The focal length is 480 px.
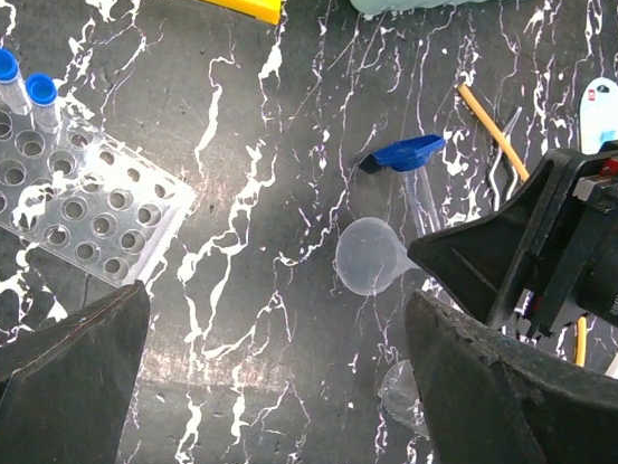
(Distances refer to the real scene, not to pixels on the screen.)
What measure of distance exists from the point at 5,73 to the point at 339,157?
240 millimetres

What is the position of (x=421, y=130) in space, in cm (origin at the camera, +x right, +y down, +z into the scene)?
(9.7, -8.8, 42.5)

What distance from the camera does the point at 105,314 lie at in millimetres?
111

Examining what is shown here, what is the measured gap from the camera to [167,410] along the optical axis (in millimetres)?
328

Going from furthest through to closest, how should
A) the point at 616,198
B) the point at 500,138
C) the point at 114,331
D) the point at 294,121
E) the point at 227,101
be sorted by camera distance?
the point at 500,138
the point at 294,121
the point at 227,101
the point at 616,198
the point at 114,331

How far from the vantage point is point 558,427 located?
69 mm

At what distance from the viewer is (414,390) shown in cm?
42.4

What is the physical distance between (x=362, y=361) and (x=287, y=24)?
27.3 centimetres

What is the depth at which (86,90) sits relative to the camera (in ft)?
0.981

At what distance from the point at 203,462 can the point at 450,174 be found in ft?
1.025

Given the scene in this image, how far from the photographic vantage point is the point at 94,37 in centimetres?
30.0

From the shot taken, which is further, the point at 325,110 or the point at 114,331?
the point at 325,110

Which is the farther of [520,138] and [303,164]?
[520,138]

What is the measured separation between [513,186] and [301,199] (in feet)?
0.740

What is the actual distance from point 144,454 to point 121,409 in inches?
9.21

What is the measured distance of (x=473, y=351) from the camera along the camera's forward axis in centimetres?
9.8

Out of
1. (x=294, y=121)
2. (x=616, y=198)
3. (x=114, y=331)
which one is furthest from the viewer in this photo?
(x=294, y=121)

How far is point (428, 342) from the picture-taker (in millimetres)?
127

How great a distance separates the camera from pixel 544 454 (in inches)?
2.84

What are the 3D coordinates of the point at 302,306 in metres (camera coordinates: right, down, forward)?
(-0.006, 0.058, 0.375)

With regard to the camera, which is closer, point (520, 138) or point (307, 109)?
point (307, 109)

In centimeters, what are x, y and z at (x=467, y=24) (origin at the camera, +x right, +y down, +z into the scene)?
(14.4, -18.9, 44.6)

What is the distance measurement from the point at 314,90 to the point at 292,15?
2.27 inches
